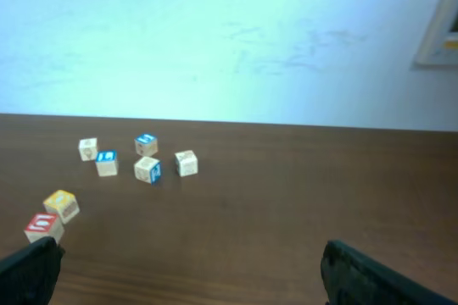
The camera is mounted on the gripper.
- the pale block at (60, 203) fingertip range: 32.9 cm.
